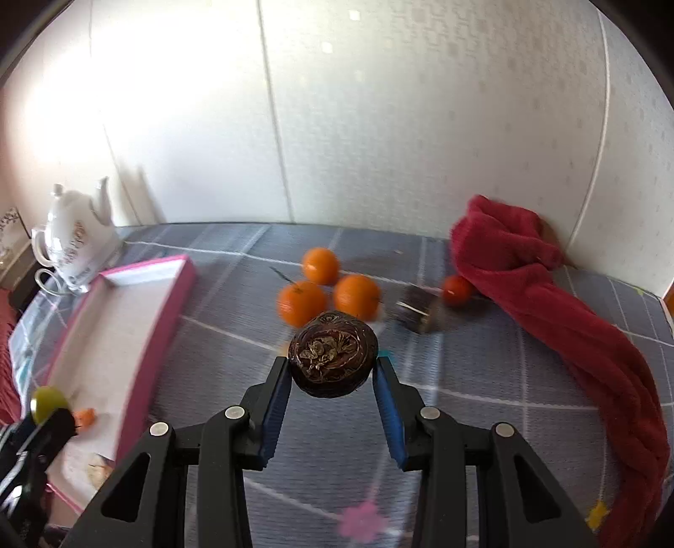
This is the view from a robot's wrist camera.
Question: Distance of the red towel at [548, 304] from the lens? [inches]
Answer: Somewhere near 6.3 inches.

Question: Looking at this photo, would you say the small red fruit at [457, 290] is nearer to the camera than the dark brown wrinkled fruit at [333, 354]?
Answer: no

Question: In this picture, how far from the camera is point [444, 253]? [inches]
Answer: I'd estimate 10.9 inches.

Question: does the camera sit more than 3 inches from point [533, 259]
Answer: yes

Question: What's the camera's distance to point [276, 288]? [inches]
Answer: Point [276, 288] sits about 10.3 inches away.

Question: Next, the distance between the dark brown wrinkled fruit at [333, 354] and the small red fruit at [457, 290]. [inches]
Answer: Close to 6.0 inches.

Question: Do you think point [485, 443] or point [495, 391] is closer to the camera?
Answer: Point [485, 443] is closest.

